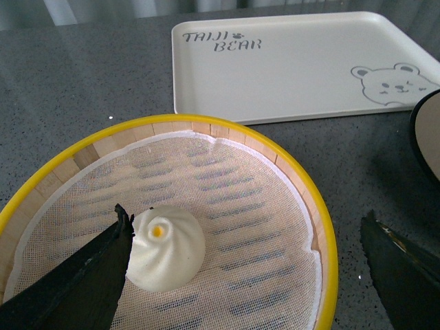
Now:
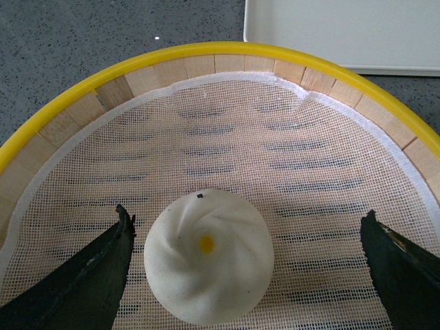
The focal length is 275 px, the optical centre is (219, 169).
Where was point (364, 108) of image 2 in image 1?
[249, 143]
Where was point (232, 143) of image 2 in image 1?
[172, 179]
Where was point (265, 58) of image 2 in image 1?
[185, 121]
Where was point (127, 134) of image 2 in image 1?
[97, 184]
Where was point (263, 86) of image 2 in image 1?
[188, 139]
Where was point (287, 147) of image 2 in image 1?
[209, 175]
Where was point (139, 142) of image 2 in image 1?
[106, 188]
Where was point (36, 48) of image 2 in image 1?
[12, 136]
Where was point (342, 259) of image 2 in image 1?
[252, 238]
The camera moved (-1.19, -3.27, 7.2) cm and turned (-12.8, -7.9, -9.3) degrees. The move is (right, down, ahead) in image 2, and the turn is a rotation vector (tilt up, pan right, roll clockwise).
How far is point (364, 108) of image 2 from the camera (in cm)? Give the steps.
In image 1: (249, 143)
Lens distortion: small
With the camera's turn undone = (249, 143) rotated by (12.8, 7.9, 9.3) degrees = (300, 86)
Parallax in x = 300 − 364 = -64 px
Pixels from centre = 300 − 219 = 81 px
Depth = (focal length × move right − pixels from centre × move ahead) ÷ parallax = (275 × (-1.19) − 81 × 7.2) ÷ (-64) = (-327.25 − 583.2) ÷ (-64) = -910.45 ÷ (-64) = 14.2 cm
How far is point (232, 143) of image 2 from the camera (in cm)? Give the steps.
In image 1: (172, 179)
Lens distortion: small
With the camera's turn undone = (172, 179) rotated by (12.8, 7.9, 9.3) degrees = (214, 113)
Parallax in y = 113 − 143 = -30 px
Pixels from centre = 113 − 169 = -56 px
Depth = (focal length × move down − pixels from centre × move ahead) ÷ parallax = (275 × (-3.27) − (-56) × 7.2) ÷ (-30) = (-899.25 − (-403.2)) ÷ (-30) = -496.05 ÷ (-30) = 16.5 cm
